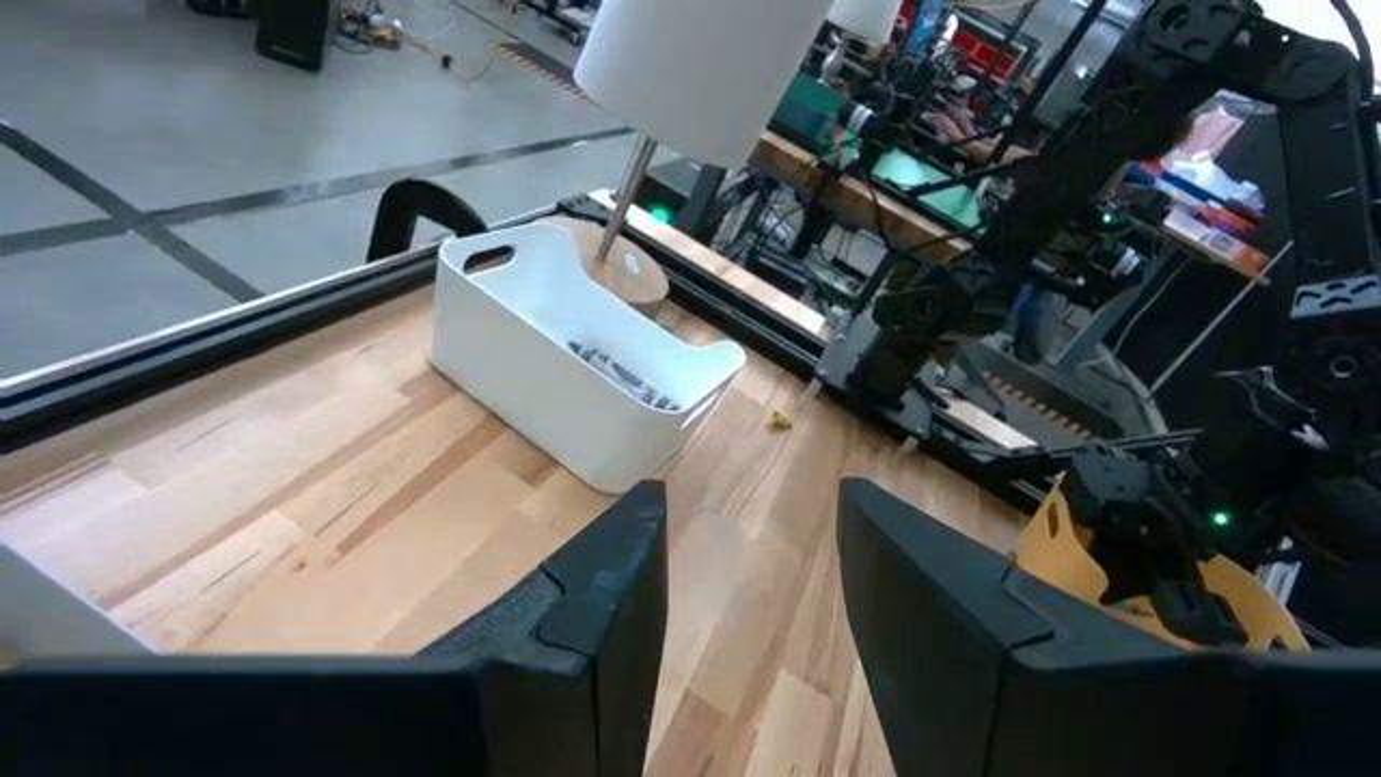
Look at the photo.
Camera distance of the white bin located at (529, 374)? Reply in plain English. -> The camera sees the white bin located at (529, 374) at a depth of 43.9 cm.
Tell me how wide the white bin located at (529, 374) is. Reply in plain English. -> The span of the white bin located at (529, 374) from edge to edge is 19.9 cm.
